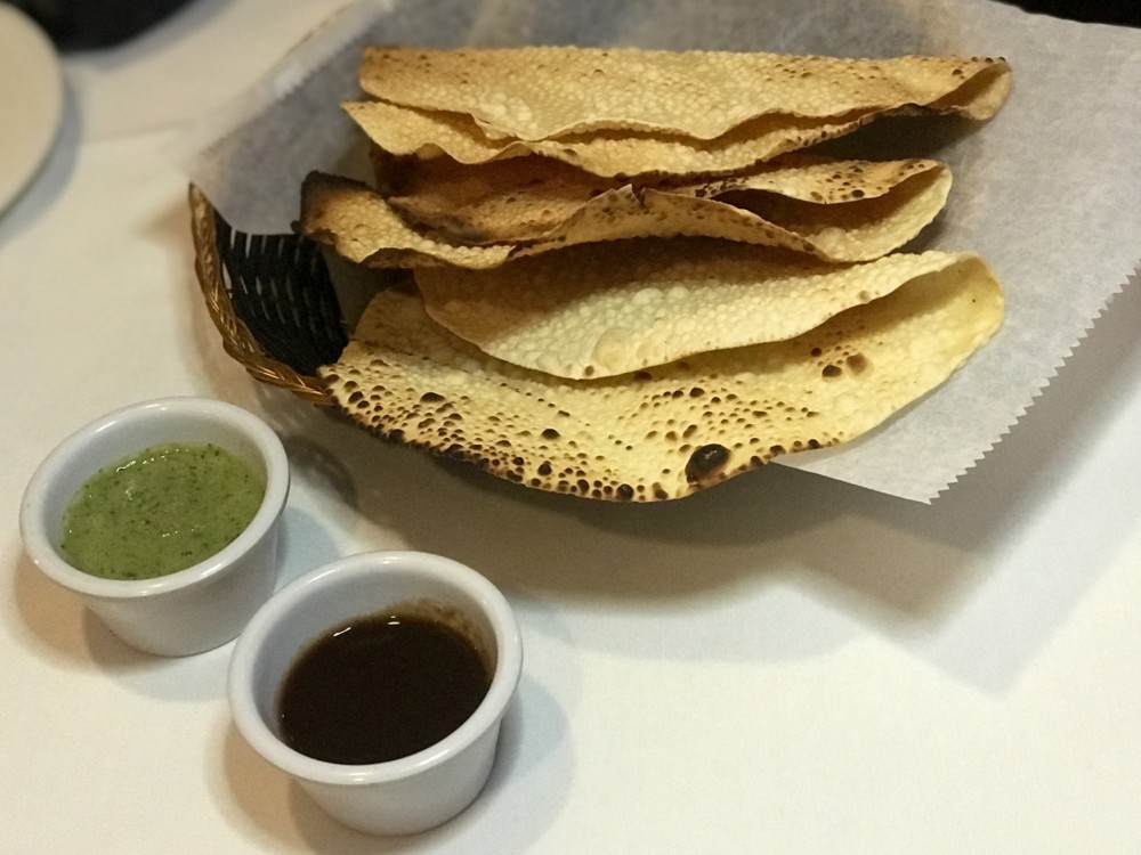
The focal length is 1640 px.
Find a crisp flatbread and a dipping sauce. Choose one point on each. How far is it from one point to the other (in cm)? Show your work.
Crisp flatbread: pixel (662, 402), depth ~ 42.0 cm
Dipping sauce: pixel (380, 690), depth ~ 38.7 cm
Offset in the image plane ~ 9.7 cm
Depth offset = 42.0 - 38.7 = 3.3 cm
Total distance = sqrt(offset in the image plane**2 + depth offset**2) = sqrt(9.7**2 + 3.3**2) = 10.2 cm
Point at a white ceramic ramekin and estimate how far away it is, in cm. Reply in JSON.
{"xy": [330, 609], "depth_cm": 39.4}
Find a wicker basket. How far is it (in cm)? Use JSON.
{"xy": [267, 302], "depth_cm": 47.3}
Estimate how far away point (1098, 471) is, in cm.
43.8
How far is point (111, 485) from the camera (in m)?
0.423
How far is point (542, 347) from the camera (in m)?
0.434
